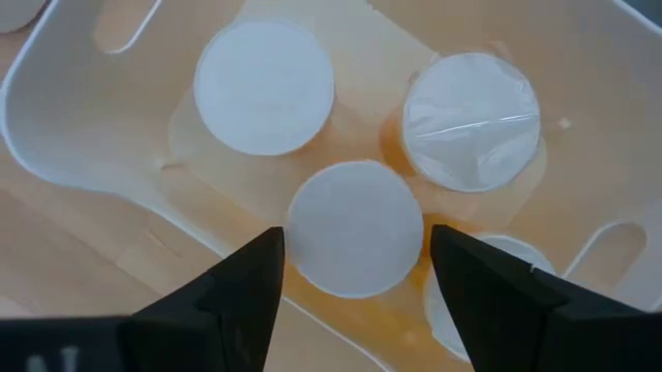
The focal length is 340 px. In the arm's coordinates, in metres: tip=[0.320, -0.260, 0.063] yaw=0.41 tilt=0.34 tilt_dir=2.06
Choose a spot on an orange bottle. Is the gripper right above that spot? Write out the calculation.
Orange bottle: at (355, 229)
Going straight down, the gripper lands at: (360, 241)
Gap right in the image ≈ -0.001 m
Gap up in the image ≈ 0.005 m
Image right, in the arm's axes = (cos(yaw), sin(yaw)) = (cos(0.41), sin(0.41)) = (0.917, 0.399)
Image up, in the arm's axes = (-sin(yaw), cos(yaw)) = (-0.399, 0.917)
Move = gap right × image right + gap up × image up = -0.001 × (0.917, 0.399) + 0.005 × (-0.399, 0.917) = (-0.003, 0.004) m
Goal = tip + move = (0.320, -0.260) + (-0.003, 0.004) = (0.317, -0.256) m
Length of the move = √((-0.003)² + 0.004²) = 0.005 m
Lined up (within 0.02 m)? 0.005 < 0.02, so yes
